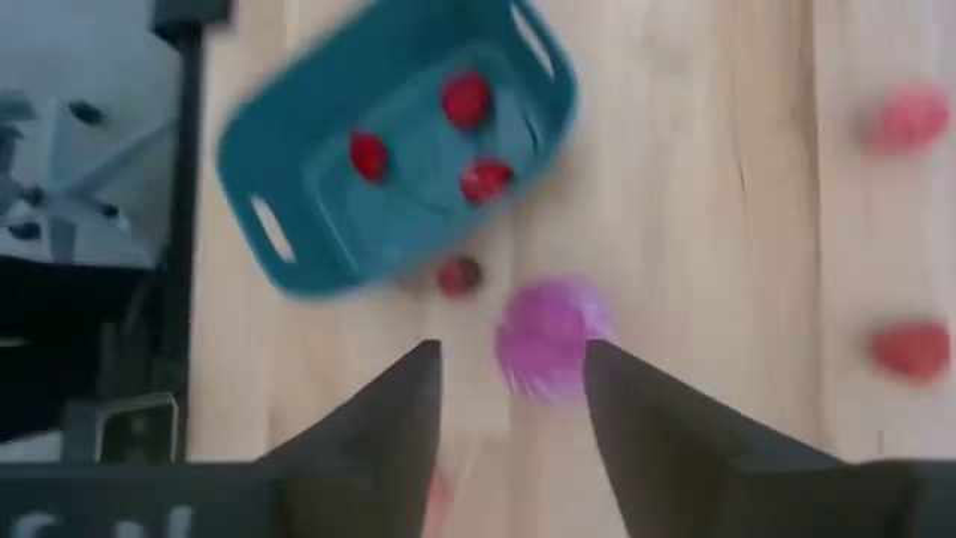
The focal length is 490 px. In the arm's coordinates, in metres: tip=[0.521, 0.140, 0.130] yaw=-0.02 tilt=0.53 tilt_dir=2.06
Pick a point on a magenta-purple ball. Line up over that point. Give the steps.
Magenta-purple ball: pixel (553, 329)
Where the gripper would land: (564, 340)
Error right in the picture ~ -0.005 m
Error up in the picture ~ 0.004 m
Picture right, in the arm's axes = (cos(yaw), sin(yaw)) = (cos(-0.02), sin(-0.02)) = (1.000, -0.020)
Picture up, in the arm's axes = (-sin(yaw), cos(yaw)) = (0.020, 1.000)
Move = error right * picture right + error up * picture up = -0.005 * (1.000, -0.020) + 0.004 * (0.020, 1.000) = (-0.005, 0.004) m
New position = tip + move = (0.521, 0.140) + (-0.005, 0.004) = (0.516, 0.144) m
Length of the move = sqrt((-0.005)**2 + 0.004**2) = 0.006 m
Lined up already (within 0.02 m)? 0.006 < 0.02, so yes
